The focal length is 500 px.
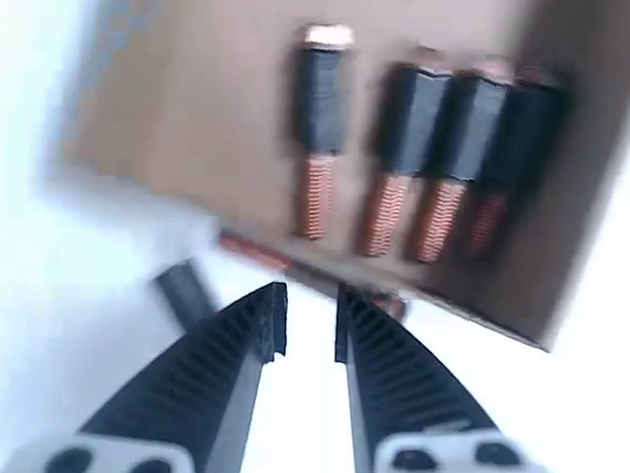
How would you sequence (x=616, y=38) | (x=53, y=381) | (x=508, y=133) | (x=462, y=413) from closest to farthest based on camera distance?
1. (x=462, y=413)
2. (x=616, y=38)
3. (x=508, y=133)
4. (x=53, y=381)

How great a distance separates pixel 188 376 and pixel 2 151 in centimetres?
14.7

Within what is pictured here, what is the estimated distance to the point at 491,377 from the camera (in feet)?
0.617

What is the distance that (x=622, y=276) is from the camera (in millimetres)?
185

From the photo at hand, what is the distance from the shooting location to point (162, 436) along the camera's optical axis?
81mm

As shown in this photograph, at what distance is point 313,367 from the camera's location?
0.623 feet

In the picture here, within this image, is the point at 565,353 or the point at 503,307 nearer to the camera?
the point at 503,307

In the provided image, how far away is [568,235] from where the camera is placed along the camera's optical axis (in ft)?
0.450

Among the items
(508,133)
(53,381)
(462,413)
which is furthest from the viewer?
(53,381)

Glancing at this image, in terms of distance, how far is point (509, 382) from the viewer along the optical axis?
0.617 feet

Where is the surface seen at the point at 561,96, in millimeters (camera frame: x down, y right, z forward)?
(-46, 81, 162)

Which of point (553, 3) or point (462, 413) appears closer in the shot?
point (462, 413)

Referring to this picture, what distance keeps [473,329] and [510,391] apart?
0.027 m

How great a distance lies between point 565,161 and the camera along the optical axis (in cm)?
15.2

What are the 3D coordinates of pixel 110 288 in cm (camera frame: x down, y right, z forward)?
(2.0, -7.8, 19.1)

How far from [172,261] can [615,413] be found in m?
0.176

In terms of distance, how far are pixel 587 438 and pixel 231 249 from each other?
0.151 m

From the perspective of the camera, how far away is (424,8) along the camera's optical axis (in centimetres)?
18.2

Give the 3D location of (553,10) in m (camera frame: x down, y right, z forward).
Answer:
(-0.082, 0.086, 0.179)

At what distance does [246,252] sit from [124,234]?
0.047 meters

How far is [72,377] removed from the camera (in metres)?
0.193

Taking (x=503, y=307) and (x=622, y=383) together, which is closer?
(x=503, y=307)
